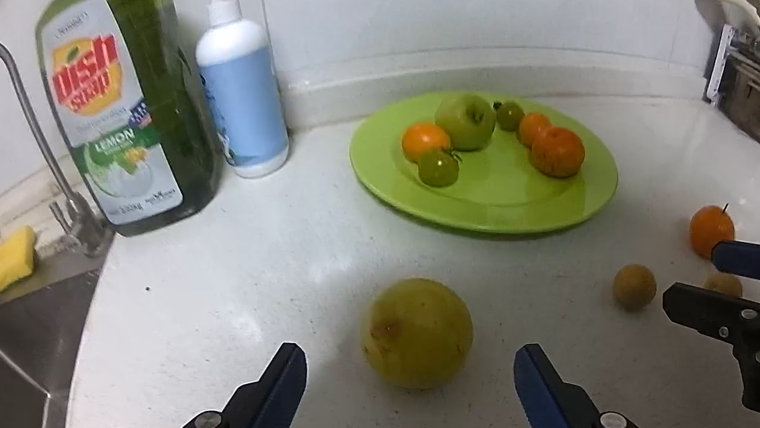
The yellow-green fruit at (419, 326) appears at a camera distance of 13.9 centimeters.
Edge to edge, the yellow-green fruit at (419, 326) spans 4.4 centimeters.
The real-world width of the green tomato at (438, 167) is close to 2.9 centimeters.
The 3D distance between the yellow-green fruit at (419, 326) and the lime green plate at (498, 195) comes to 15.5 centimeters.
